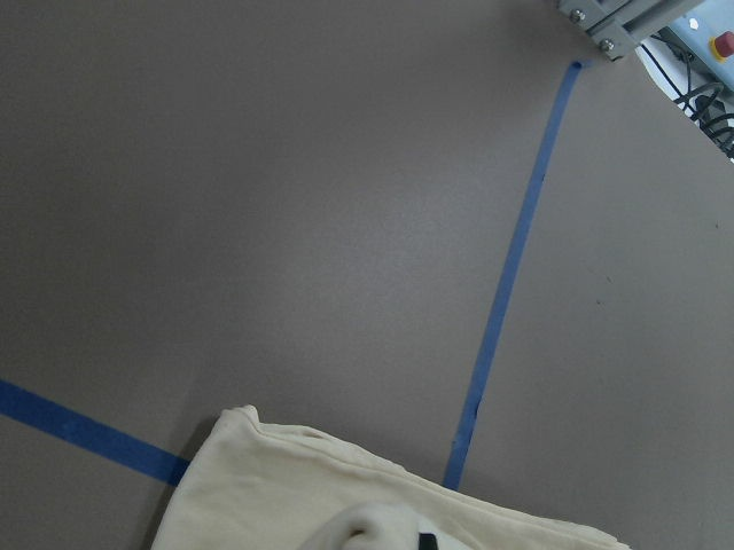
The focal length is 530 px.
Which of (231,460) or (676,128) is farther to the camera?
(676,128)

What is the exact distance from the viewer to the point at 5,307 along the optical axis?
0.622ft

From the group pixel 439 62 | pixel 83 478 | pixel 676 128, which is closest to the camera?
pixel 83 478

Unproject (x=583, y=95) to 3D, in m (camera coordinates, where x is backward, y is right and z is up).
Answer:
(-0.381, 0.154, 0.131)

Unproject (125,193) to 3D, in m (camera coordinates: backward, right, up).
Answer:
(-0.218, -0.099, 0.035)

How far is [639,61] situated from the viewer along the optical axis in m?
0.426

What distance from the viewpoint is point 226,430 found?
0.689 ft

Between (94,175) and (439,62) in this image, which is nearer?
(94,175)

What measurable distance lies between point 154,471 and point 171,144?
13.4cm

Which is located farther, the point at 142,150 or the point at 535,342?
the point at 535,342

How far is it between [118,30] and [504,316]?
237 mm

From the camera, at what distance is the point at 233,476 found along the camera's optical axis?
208 millimetres

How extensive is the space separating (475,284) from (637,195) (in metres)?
0.177

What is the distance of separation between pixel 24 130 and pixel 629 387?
354 millimetres

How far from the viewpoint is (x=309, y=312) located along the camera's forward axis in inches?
9.68

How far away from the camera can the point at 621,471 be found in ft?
1.060

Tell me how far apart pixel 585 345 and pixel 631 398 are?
0.050 m

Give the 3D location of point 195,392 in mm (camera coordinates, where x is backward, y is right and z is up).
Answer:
(-215, -69, -46)

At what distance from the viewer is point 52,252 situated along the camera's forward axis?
7.89 inches

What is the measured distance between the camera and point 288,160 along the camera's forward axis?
257 mm

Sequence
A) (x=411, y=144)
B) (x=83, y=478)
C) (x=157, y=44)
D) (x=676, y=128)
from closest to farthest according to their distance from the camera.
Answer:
(x=83, y=478) → (x=157, y=44) → (x=411, y=144) → (x=676, y=128)

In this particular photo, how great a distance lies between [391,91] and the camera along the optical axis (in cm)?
29.7

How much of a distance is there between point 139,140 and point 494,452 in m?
0.228
